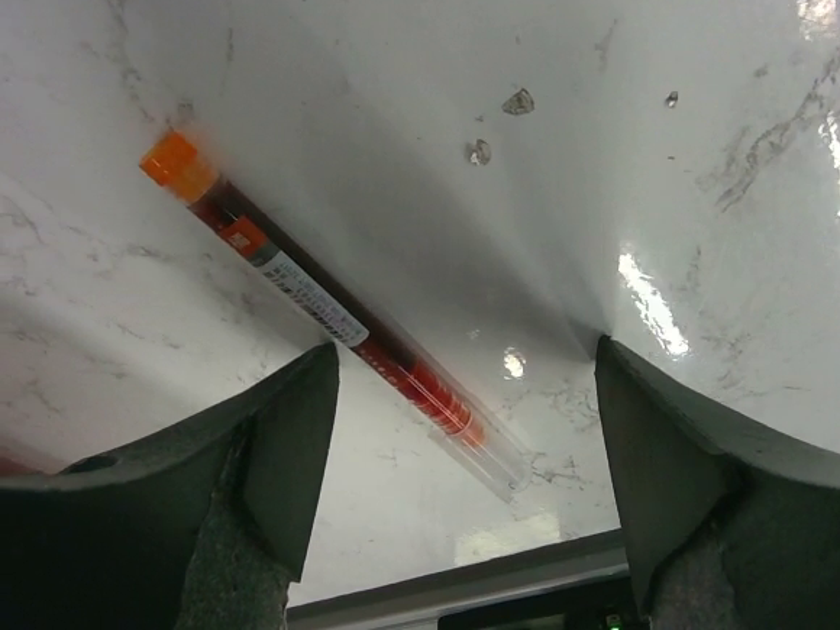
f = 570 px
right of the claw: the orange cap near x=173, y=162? No
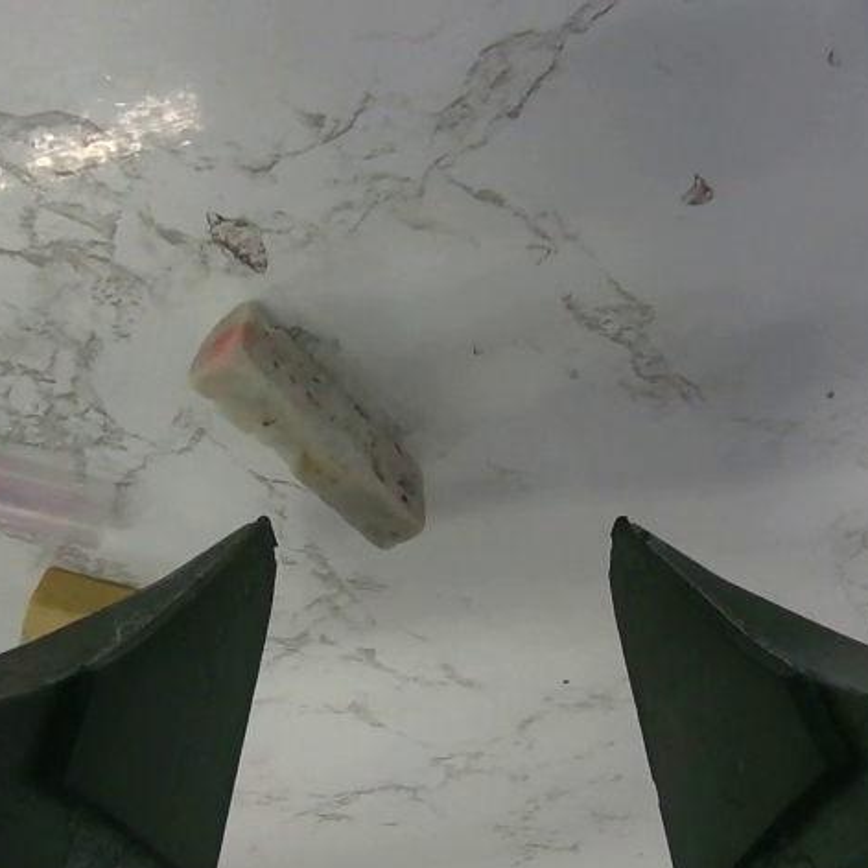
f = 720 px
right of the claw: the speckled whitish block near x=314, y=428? No
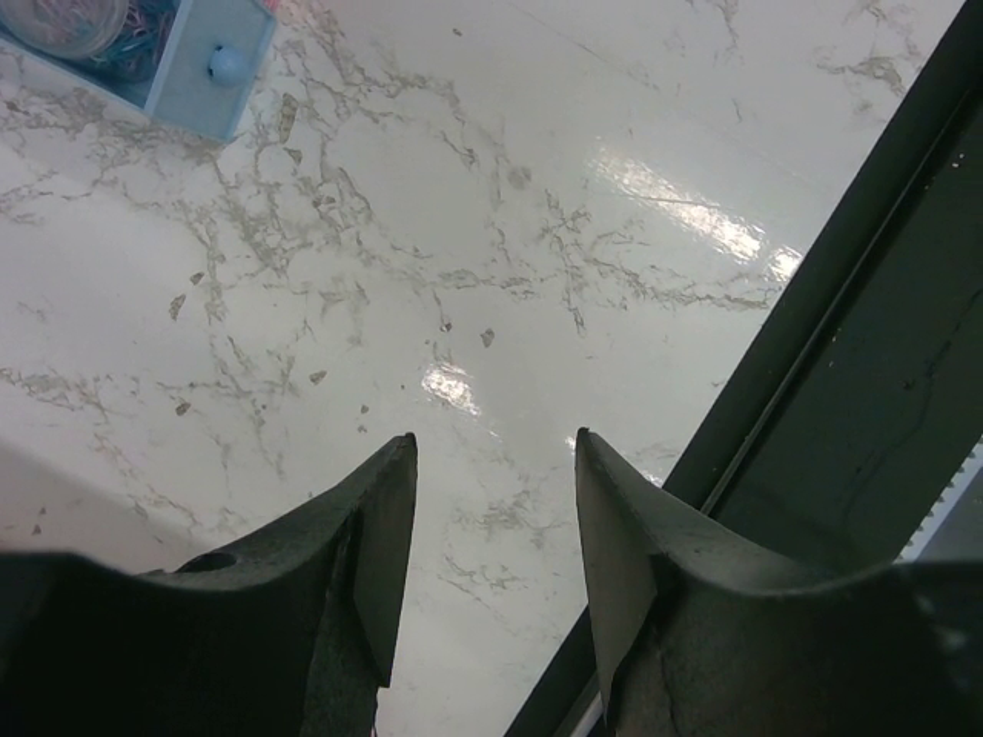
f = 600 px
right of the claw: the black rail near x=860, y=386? Yes
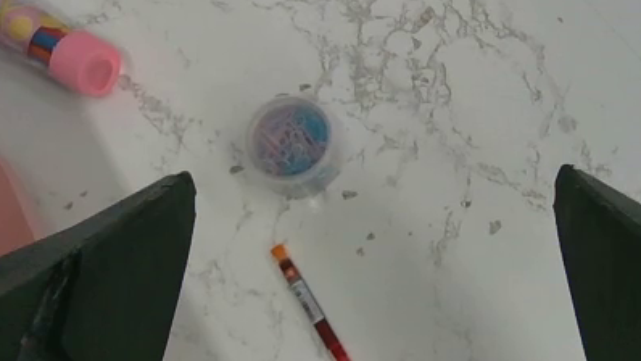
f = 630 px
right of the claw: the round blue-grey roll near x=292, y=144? No
